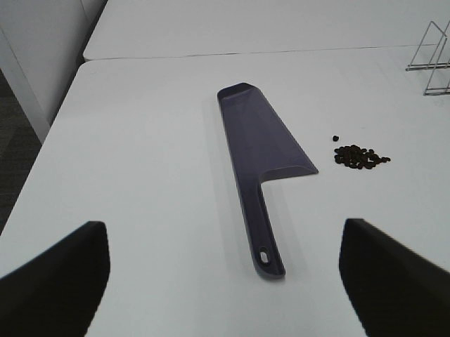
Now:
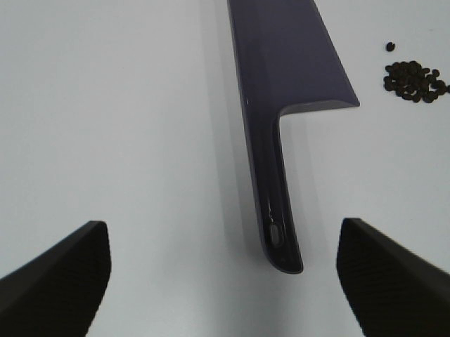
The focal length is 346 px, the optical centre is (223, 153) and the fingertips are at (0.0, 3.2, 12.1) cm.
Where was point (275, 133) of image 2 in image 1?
[259, 190]
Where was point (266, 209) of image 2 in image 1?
[255, 239]
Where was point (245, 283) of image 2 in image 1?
[242, 294]
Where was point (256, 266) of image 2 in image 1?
[251, 281]
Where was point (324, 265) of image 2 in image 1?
[304, 279]
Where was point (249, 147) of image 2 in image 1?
[241, 200]
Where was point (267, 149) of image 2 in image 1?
[254, 201]
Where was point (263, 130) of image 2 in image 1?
[250, 189]
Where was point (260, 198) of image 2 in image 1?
[250, 232]
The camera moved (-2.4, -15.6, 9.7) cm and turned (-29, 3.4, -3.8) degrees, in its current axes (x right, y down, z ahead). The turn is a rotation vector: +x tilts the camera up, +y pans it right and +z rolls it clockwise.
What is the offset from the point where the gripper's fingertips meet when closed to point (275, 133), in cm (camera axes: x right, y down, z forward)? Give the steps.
Same point in image 1: (259, 190)
Lens distortion: small
With the camera's turn undone = (259, 190) rotated by (29, -3.4, 3.8) degrees = (243, 9)
Parallax in y = 9 - 133 = -124 px
Pixels from centre = 9 - 153 = -144 px
Depth = (focal length * move down - pixels from centre * move ahead) / parallax = (346 * (-15.6) - (-144) * 9.7) / (-124) = (-5397.6 - (-1396.8)) / (-124) = -4000.8 / (-124) = 32.3 cm
Right of the camera = (x - centre x) * depth / focal length = (275 - 223) * 32.3 / 346 = 4.9 cm
Down from the camera = (y - centre y) * depth / focal length = (133 - 153) * 32.3 / 346 = -1.9 cm
Offset = (right, down, depth) - fingertips = (4.9, -1.9, 32.3) - (0.0, 3.2, 12.1) = (4.9, -5.1, 20.2) cm
Between the fingers? no
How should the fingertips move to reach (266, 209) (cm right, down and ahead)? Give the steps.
Same point in image 1: (255, 239)
Lens distortion: small
With the camera's turn undone = (255, 239) rotated by (29, -3.4, 3.8) degrees = (234, 61)
Parallax in y = 61 - 209 = -148 px
Pixels from centre = 61 - 153 = -92 px
Depth = (focal length * move down - pixels from centre * move ahead) / parallax = (346 * (-15.6) - (-92) * 9.7) / (-148) = (-5397.6 - (-892.4)) / (-148) = -4505.2 / (-148) = 30.4 cm
Right of the camera = (x - centre x) * depth / focal length = (266 - 223) * 30.4 / 346 = 3.8 cm
Down from the camera = (y - centre y) * depth / focal length = (209 - 153) * 30.4 / 346 = 4.9 cm
Offset = (right, down, depth) - fingertips = (3.8, 4.9, 30.4) - (0.0, 3.2, 12.1) = (3.8, 1.7, 18.3) cm
Between the fingers? no
